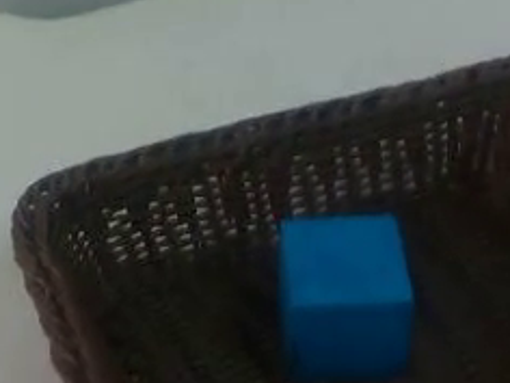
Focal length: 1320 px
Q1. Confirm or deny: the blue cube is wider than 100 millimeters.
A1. no

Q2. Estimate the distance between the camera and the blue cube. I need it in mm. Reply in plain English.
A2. That's 541 millimeters.

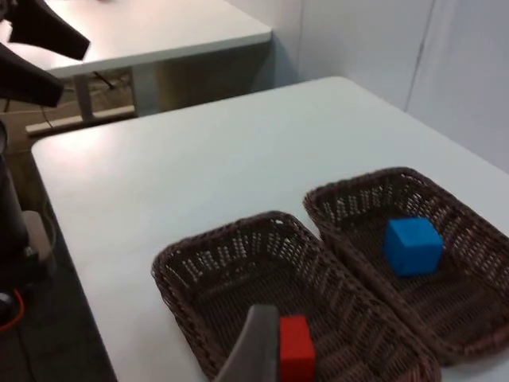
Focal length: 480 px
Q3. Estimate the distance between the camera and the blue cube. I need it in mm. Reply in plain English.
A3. That's 572 millimeters.

